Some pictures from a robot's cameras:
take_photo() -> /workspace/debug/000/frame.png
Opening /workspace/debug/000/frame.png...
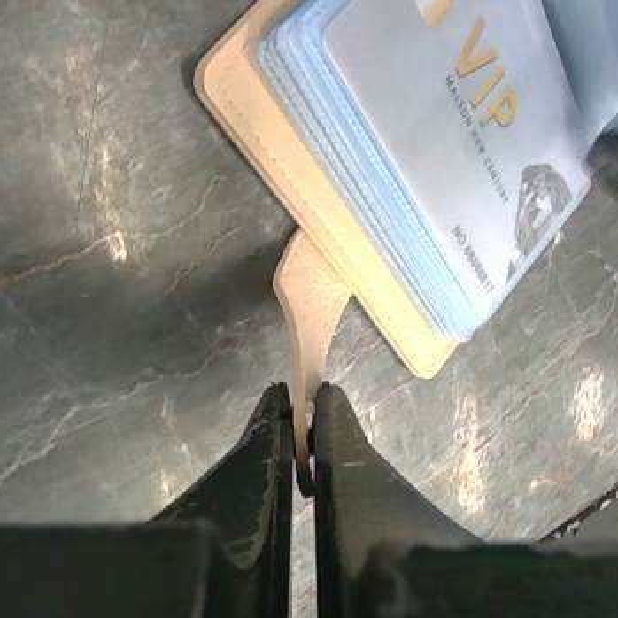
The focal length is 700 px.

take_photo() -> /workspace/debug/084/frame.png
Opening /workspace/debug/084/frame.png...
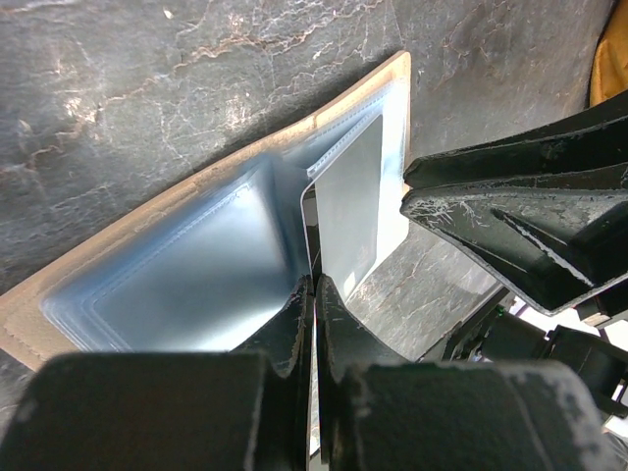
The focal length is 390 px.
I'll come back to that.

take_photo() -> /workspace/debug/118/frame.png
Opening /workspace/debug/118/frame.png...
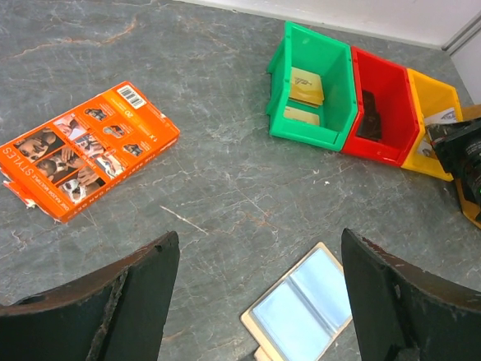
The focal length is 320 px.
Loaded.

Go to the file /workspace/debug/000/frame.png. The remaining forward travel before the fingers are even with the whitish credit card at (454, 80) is 2.1 inches.
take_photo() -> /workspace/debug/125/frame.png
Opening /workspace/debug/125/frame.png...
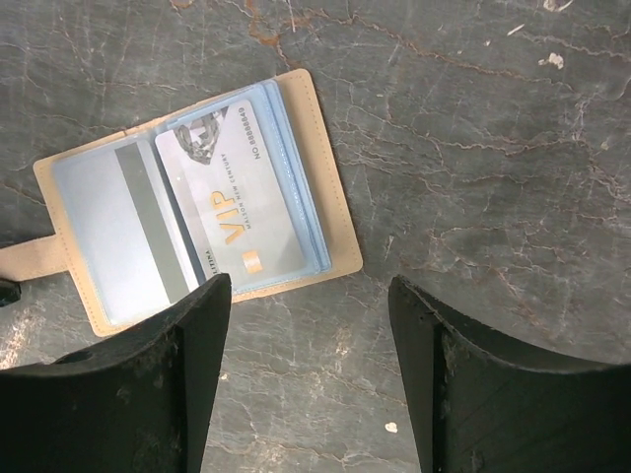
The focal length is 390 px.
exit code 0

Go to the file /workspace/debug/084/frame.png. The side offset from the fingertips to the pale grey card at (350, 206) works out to 0.6 inches right.
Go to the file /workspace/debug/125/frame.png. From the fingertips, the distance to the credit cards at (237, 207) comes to 2.9 inches.
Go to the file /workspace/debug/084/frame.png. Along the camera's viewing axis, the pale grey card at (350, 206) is 5.9 inches out.
